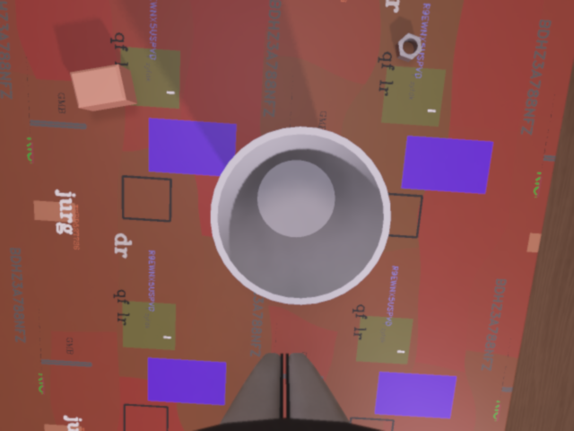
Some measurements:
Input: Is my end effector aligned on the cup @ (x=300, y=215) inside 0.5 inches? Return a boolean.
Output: False
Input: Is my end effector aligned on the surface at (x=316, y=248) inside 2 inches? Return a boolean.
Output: True
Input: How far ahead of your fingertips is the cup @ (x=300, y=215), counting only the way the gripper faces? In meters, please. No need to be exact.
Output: 0.12 meters.
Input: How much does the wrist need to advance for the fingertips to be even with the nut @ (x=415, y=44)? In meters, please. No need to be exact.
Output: 0.12 meters.
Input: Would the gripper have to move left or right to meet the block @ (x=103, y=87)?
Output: Left.
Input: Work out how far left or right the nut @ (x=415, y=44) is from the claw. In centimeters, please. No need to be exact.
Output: Right: 8 centimeters.
